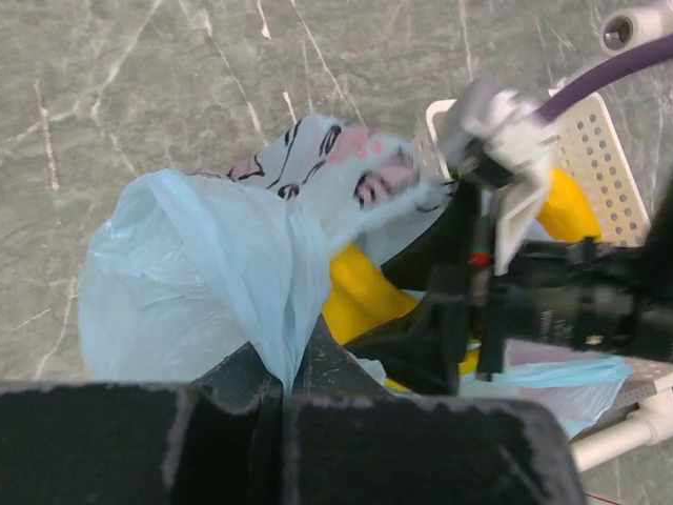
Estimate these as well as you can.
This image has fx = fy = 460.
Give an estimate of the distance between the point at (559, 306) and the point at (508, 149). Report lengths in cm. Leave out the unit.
8.0
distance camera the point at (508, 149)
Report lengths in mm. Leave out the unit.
188
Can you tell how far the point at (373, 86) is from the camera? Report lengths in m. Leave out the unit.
0.494
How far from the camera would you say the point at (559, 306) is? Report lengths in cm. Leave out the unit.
21.5
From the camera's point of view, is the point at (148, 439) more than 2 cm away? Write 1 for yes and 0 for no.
1
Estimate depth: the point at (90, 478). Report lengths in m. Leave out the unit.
0.029
